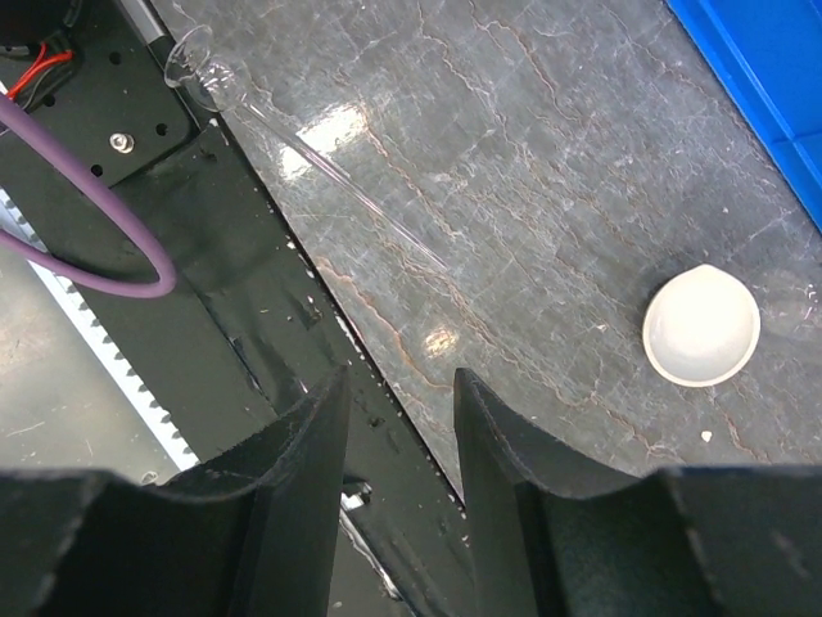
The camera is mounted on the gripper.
Q1. Give me the width of the tiny white cup @ x=700, y=328, please.
A1. roughly 0.066 m

Q2. Find the distance between the glossy blue plastic divided tray @ x=760, y=45 and the tiny white cup @ x=700, y=328.
A2. roughly 0.143 m

Q3. Compute the depth of the glossy blue plastic divided tray @ x=760, y=45 in camera coordinates.
A3. roughly 0.237 m

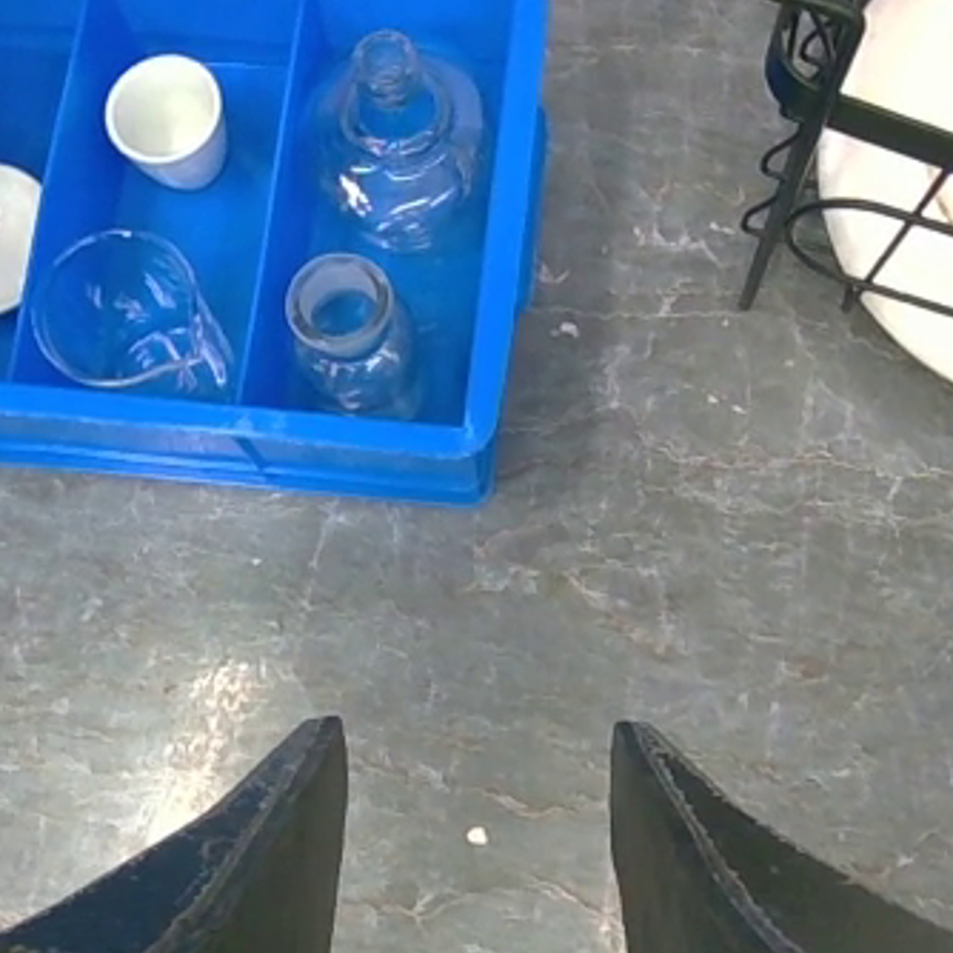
Q4. Compute the depth of the tiny white cup @ x=164, y=115 in camera coordinates.
A4. roughly 0.437 m

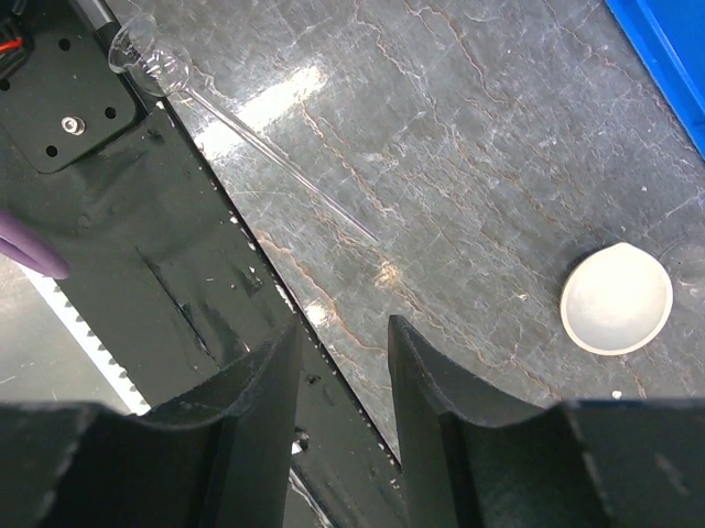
Q5. Compute the depth of the glossy blue plastic divided tray @ x=664, y=30 in camera coordinates.
A5. roughly 0.217 m

